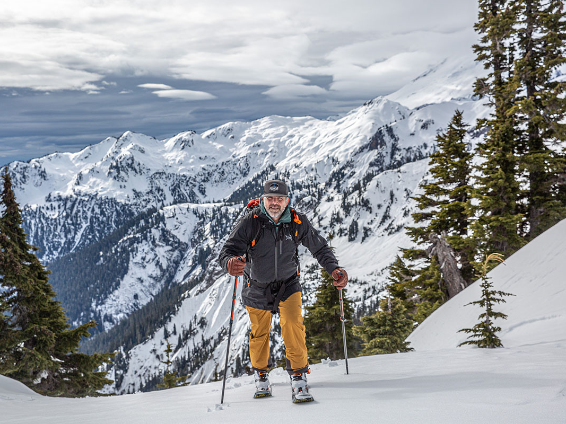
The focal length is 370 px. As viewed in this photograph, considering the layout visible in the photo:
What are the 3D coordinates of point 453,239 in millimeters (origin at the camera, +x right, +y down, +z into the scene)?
(9327, 1528, 20489)

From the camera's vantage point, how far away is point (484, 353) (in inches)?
291

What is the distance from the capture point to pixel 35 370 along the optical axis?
15.0 m

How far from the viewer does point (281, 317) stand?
5.40 meters

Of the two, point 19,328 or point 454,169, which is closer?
point 19,328

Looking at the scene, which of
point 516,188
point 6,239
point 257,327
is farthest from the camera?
point 516,188

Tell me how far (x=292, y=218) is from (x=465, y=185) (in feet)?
67.2

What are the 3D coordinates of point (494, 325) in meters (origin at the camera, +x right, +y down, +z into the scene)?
(5.75, 3.08, 10.20)

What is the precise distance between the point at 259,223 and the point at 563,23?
21.1 m

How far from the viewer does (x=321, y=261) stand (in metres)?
5.91

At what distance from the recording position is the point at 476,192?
19.9 meters

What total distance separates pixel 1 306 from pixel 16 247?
2531mm

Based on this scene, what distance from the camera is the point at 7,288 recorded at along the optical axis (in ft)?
51.7

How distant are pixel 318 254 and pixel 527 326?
6860 mm

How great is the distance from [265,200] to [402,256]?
1988 cm

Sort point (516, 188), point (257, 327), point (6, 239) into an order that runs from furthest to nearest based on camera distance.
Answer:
point (516, 188)
point (6, 239)
point (257, 327)

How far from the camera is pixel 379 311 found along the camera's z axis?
45.2ft

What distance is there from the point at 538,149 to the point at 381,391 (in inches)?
773

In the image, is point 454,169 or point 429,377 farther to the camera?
point 454,169

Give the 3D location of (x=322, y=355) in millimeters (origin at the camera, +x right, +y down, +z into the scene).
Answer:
(2089, 7678, 19728)

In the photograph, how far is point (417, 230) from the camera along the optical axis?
945 inches

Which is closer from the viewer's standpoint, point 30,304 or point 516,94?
point 30,304

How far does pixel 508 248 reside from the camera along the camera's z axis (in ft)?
64.0
